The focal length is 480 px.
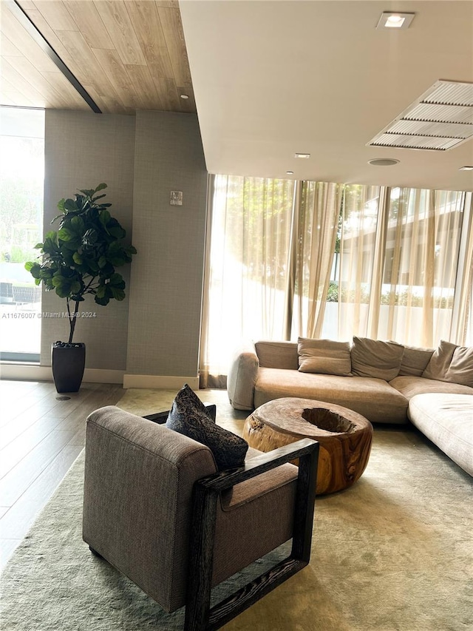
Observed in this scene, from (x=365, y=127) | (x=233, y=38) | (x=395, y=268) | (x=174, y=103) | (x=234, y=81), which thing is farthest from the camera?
(x=395, y=268)

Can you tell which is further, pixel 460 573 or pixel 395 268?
pixel 395 268

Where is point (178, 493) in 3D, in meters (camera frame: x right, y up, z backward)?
(-0.20, -0.62, -1.67)

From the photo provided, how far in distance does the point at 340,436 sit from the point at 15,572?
1777 mm

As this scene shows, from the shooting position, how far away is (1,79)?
4355 mm

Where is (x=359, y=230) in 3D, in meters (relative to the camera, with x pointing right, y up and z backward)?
(1.42, 0.98, -5.54)

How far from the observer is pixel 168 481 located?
66.6 inches

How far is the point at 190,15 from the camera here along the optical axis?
6.21ft

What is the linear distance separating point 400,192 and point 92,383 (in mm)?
4109

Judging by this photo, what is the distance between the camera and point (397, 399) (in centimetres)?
431

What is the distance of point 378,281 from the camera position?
5582 mm

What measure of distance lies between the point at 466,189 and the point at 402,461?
2757 mm

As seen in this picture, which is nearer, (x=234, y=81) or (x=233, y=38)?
(x=233, y=38)

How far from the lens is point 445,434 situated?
351 cm

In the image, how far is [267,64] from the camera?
2266 millimetres

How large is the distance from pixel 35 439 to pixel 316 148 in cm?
301

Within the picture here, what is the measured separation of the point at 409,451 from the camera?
3.85 metres

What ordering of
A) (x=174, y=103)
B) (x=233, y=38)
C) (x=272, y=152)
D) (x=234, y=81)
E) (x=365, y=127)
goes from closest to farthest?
(x=233, y=38)
(x=234, y=81)
(x=365, y=127)
(x=272, y=152)
(x=174, y=103)

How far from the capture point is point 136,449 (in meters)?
1.84

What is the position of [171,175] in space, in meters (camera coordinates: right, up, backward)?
(-0.69, 1.48, -5.08)

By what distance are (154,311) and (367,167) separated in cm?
258

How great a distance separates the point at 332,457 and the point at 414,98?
6.70 feet

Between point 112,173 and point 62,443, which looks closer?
point 62,443
